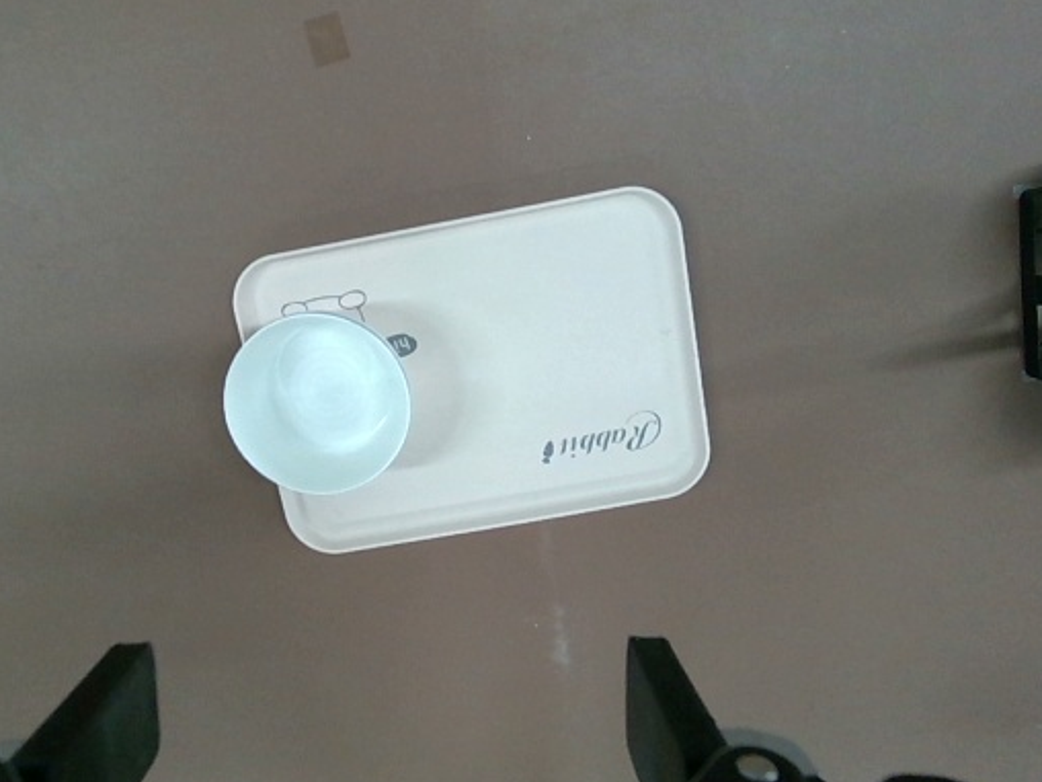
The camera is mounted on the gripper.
Q: The white bowl located at (316, 399) is the destination. Which way should the beige tray located at (581, 323) be pushed: left or right?
Options: left | right
A: left
Q: Is the white bowl located at (316, 399) too wide for fingers limited to a 2 inches opening?
Options: Yes | No
A: Yes
